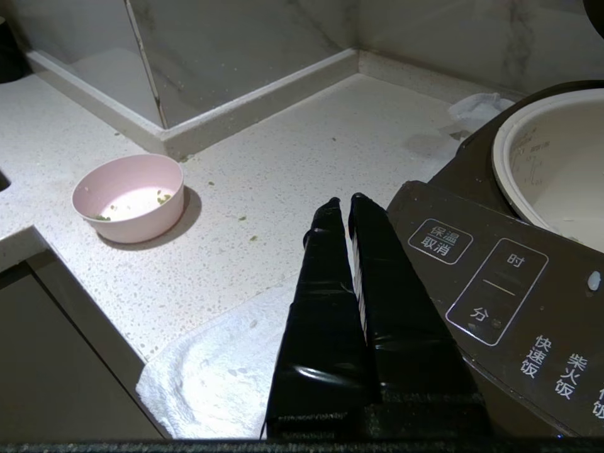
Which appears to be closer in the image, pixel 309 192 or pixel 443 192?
pixel 443 192

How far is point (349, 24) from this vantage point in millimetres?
752

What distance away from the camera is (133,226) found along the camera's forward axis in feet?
1.448

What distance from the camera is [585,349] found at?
12.8cm

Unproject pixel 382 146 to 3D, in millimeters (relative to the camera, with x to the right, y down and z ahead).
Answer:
(119, -118, 595)

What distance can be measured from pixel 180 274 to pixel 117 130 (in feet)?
1.132

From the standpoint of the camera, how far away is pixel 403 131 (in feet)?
2.060

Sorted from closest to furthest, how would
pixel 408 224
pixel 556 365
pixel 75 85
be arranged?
pixel 556 365 < pixel 408 224 < pixel 75 85

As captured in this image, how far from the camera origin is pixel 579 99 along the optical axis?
12.31 inches

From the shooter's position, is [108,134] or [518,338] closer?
[518,338]

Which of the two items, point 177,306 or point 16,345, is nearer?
point 177,306

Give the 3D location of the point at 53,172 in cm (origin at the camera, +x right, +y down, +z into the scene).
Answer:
(-34.8, -7.6, 58.2)

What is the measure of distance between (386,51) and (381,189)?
36.8 centimetres

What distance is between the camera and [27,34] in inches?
30.98

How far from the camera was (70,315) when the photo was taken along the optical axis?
620 millimetres

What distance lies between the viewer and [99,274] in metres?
0.439

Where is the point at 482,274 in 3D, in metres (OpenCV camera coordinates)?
(0.070, 0.019, 0.153)

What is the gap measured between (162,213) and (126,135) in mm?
259

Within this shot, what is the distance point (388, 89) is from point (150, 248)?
511 millimetres

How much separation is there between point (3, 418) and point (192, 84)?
56.1 centimetres

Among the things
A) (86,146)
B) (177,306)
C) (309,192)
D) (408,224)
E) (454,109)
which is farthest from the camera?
(86,146)

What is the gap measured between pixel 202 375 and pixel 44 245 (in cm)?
31.1

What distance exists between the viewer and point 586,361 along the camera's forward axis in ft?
0.410
